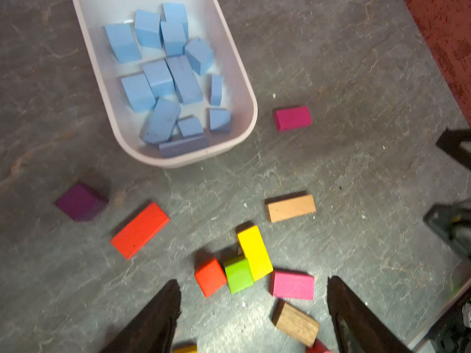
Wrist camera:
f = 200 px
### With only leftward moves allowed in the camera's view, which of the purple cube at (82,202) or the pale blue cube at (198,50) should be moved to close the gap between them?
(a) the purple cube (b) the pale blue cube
(b)

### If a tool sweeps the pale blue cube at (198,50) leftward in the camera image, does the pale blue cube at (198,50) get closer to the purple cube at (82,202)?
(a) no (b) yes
(b)

